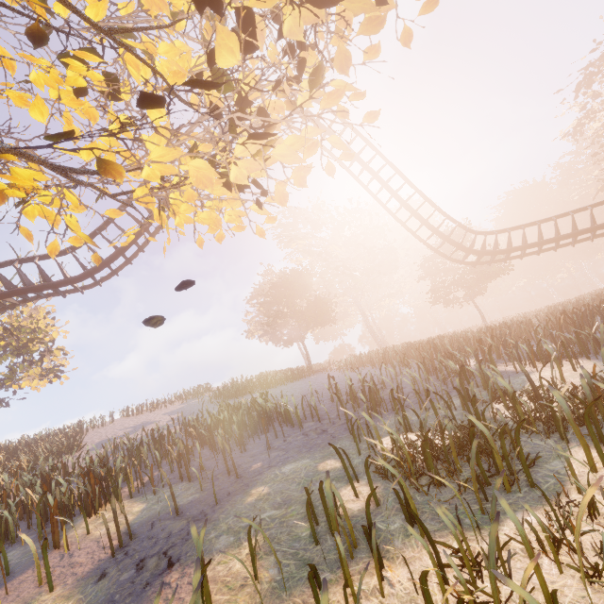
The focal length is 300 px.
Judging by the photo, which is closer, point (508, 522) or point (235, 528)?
point (508, 522)

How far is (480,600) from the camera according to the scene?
2721 mm

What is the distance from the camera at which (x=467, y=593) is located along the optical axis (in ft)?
8.05

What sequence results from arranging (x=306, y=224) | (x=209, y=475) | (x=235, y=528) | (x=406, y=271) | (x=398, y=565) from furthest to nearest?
(x=406, y=271) > (x=306, y=224) > (x=209, y=475) > (x=235, y=528) > (x=398, y=565)

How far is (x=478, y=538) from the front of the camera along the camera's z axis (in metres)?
3.43

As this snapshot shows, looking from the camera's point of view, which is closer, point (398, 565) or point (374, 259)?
point (398, 565)

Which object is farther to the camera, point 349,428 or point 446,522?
point 349,428

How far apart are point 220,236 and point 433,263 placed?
99.8 ft

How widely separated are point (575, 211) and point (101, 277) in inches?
1090

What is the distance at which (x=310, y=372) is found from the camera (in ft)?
101

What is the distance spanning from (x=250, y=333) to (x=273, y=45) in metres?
42.9

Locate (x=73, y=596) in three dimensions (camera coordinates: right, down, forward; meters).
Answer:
(-3.43, 4.42, 4.53)

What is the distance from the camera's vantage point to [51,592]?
480 cm

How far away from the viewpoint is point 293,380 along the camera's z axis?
29219mm

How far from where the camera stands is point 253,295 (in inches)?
1945

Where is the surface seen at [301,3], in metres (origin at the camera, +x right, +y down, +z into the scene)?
(-0.01, -3.64, 3.68)

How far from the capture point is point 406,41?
19.1ft

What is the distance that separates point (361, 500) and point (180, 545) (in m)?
3.15

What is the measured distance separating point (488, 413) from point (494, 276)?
1098 inches

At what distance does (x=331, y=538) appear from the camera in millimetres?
4152

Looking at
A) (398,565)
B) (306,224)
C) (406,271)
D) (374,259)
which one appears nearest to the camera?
(398,565)

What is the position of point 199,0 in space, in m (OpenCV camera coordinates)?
(-1.12, -3.30, 3.30)

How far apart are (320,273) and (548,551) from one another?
1491 inches
